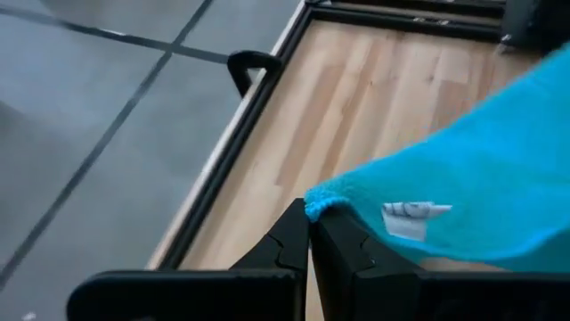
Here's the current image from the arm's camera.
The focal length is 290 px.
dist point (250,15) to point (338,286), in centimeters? 209.6 centimeters
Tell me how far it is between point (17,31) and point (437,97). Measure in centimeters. 326.3 centimeters
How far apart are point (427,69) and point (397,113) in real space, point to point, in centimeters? 9.3 centimeters
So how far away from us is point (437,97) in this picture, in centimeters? 41.6 centimeters
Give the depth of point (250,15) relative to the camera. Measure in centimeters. 189.4 centimeters
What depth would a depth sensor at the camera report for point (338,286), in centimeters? 6.9 centimeters
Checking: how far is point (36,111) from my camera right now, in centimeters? 187.6 centimeters
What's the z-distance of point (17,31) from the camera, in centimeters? 235.4 centimeters
